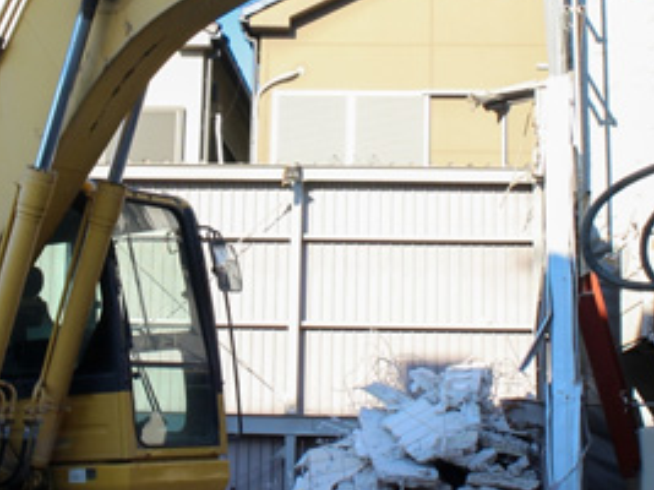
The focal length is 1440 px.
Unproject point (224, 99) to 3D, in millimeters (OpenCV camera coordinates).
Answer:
(-1456, -2063, 20279)

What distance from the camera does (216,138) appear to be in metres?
18.8

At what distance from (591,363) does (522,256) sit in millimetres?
1269

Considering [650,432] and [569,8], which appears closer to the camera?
[650,432]

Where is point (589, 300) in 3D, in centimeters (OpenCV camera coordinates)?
(243, 50, 1346)

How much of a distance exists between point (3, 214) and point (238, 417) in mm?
7774

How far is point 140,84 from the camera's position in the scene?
6324 mm

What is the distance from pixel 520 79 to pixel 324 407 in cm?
590

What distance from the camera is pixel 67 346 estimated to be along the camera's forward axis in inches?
260

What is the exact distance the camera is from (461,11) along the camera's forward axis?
18.4 m

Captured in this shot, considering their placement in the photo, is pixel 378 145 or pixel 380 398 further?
pixel 378 145

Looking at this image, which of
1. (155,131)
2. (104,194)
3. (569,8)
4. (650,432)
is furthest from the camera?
(155,131)

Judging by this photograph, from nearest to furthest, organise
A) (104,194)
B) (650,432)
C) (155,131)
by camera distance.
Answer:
1. (104,194)
2. (650,432)
3. (155,131)

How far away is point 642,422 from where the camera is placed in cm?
1478

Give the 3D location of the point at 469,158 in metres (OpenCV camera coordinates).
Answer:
(1.77, -1.09, 17.91)

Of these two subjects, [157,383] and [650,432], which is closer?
[157,383]

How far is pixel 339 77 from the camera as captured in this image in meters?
18.3

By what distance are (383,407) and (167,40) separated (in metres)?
7.59

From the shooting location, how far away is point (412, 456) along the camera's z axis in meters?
12.1

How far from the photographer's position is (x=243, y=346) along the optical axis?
14346 millimetres

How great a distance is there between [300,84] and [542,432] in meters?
6.87

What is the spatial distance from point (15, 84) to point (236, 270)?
5.76ft

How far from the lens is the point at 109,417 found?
6767 mm
